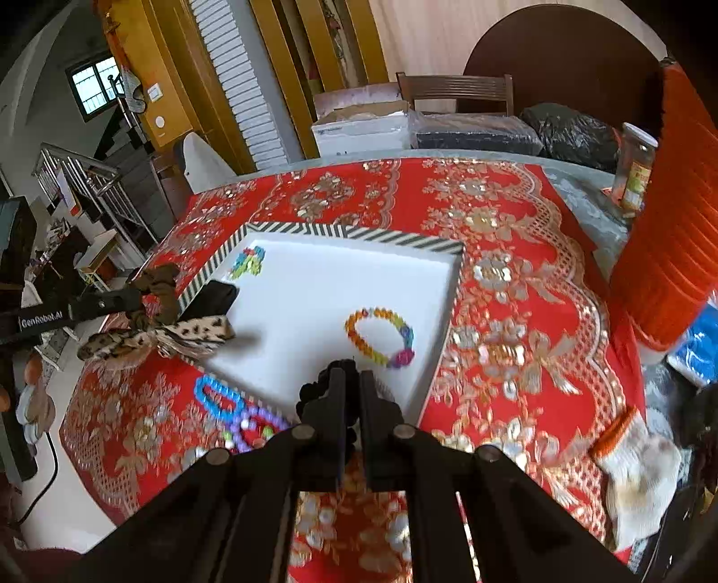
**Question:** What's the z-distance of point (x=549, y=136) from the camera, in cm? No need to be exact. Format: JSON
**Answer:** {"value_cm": 48}

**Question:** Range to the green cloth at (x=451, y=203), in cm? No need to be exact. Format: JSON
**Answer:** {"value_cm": null}

